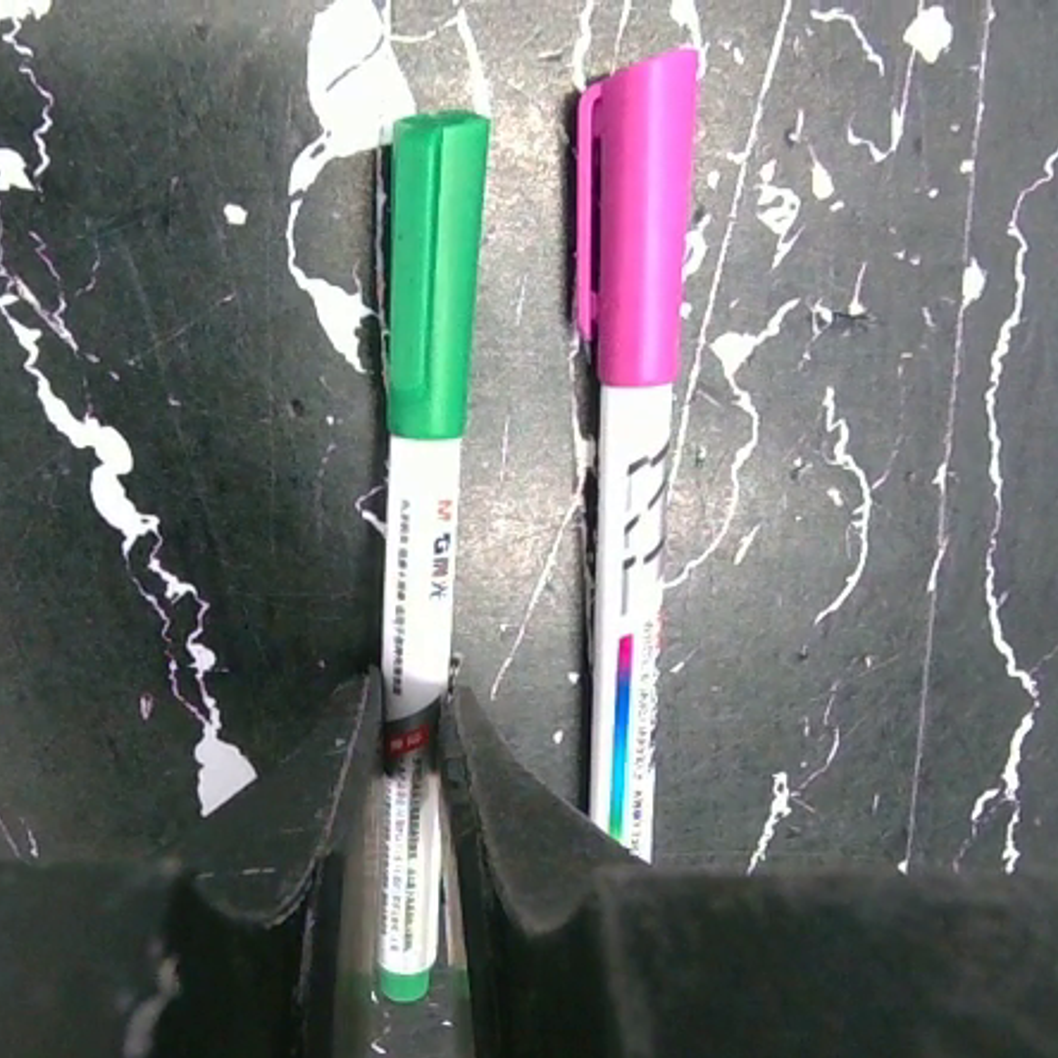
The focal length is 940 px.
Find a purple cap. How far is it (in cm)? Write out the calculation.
Position in the image: (637, 117)
Endpoints: (637, 65), (637, 384)
Size in the image = 384 − 65 = 319 px
Real size ≈ 3.9 cm
Depth = focal length × real size / size in the image = 940 × 3.9 / 319 = 11.5 cm
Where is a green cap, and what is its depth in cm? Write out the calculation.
Position in the image: (434, 148)
Endpoints: (417, 436), (443, 113)
Size in the image = √((443 − 417)² + (436 − 113)²) = 324 px
Real size ≈ 3.9 cm
Depth = focal length × real size / size in the image = 940 × 3.9 / 324 = 11.3 cm
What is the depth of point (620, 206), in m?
0.121
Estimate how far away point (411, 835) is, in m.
0.149
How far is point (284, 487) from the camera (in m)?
0.136
